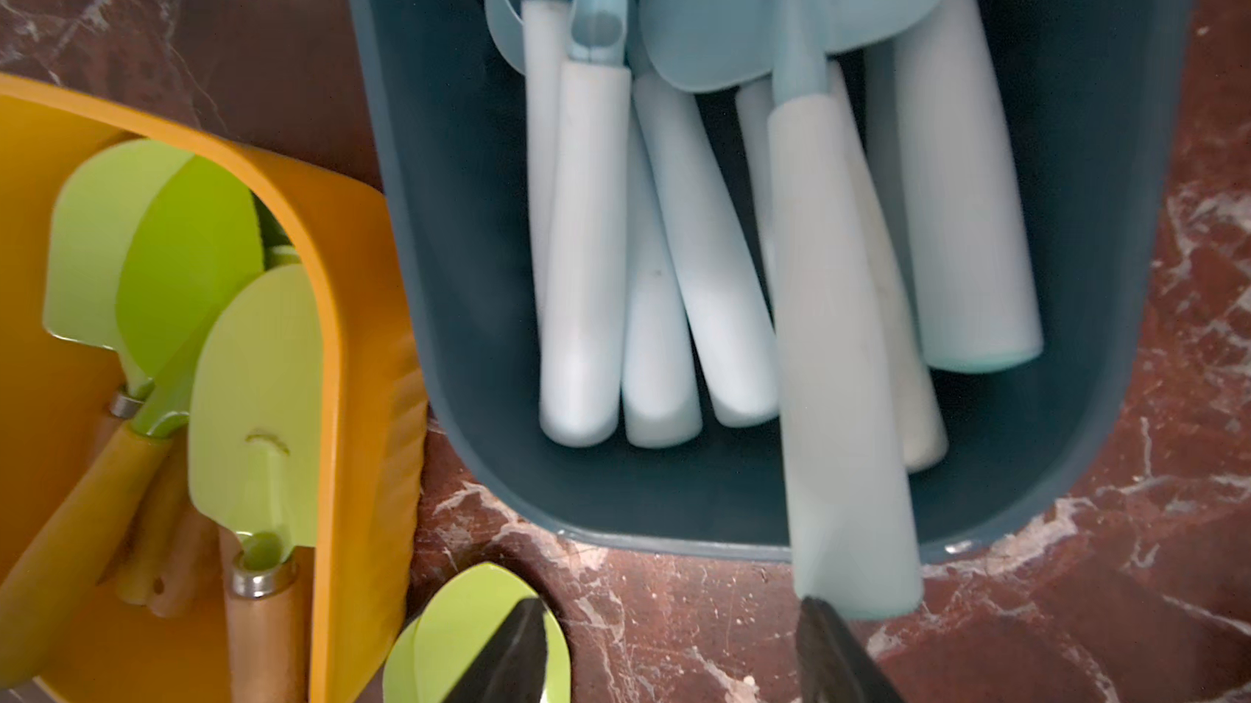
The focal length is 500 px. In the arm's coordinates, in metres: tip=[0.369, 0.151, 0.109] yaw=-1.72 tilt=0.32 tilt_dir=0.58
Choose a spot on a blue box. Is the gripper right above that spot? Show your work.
Blue box: pixel (450, 275)
Where the gripper would land: (714, 470)
Offset right in the picture ~ -0.078 m
Offset up in the picture ~ 0.053 m
Picture right, in the arm's axes = (cos(yaw), sin(yaw)) = (cos(-1.72), sin(-1.72)) = (-0.149, -0.989)
Picture up, in the arm's axes = (-sin(yaw), cos(yaw)) = (0.989, -0.149)
Move = offset right * picture right + offset up * picture up = -0.078 * (-0.149, -0.989) + 0.053 * (0.989, -0.149) = (0.064, 0.069) m
Target = tip + move = (0.369, 0.151) + (0.064, 0.069) = (0.433, 0.220) m
Length of the move = sqrt(0.064**2 + 0.069**2) = 0.094 m
Lined up (within 0.02 m)? 0.094 >= 0.02, so no
